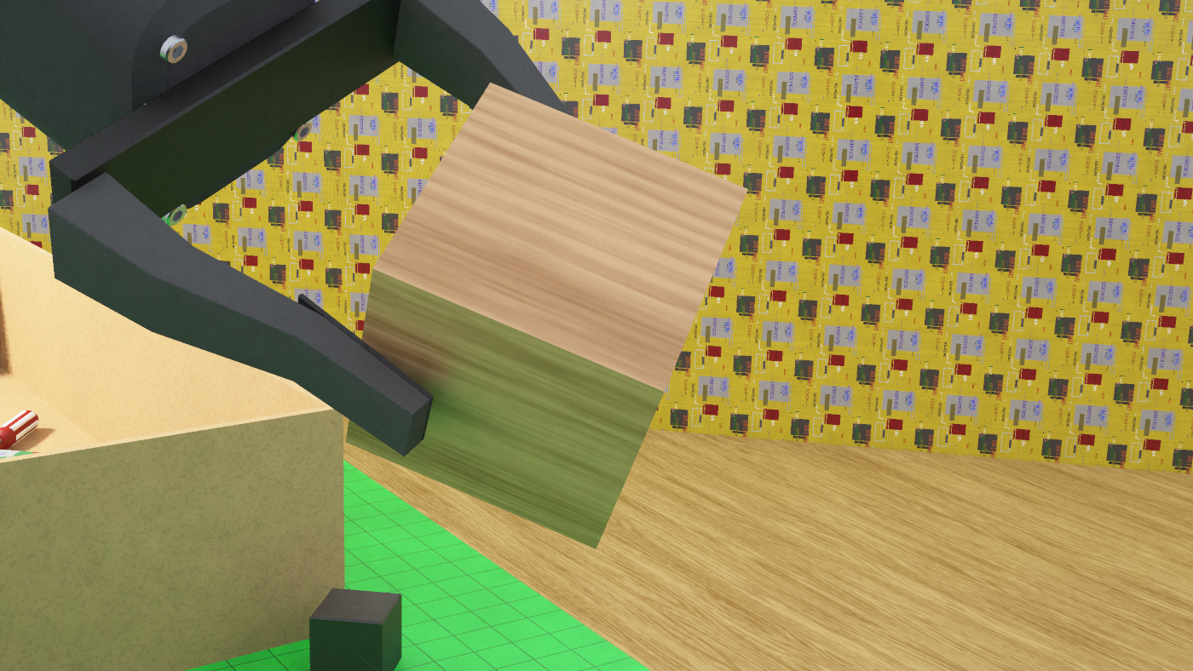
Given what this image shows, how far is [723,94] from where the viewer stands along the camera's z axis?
4.002 metres

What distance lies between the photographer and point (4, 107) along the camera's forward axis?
14.363 ft

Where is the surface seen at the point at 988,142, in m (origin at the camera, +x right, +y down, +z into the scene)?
(1.018, -0.502, 3.909)

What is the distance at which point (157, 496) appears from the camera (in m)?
0.702

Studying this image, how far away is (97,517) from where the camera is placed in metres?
0.686

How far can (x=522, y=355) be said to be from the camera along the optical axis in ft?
0.759

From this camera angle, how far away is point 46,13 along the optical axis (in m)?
0.260

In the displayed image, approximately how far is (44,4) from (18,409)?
36.90 inches

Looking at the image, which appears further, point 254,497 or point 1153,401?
point 1153,401

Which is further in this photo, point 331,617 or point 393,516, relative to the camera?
point 393,516

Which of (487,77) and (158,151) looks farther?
(487,77)

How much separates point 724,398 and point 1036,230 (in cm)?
95.0

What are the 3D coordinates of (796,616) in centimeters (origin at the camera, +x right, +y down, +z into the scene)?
(40.5, 56.9, 304.6)

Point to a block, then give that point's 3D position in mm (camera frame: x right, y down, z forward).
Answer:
(544, 306), at (-8, -4, 231)

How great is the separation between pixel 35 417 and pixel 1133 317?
339.8cm

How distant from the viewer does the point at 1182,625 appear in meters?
3.059

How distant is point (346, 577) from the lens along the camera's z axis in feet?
2.772
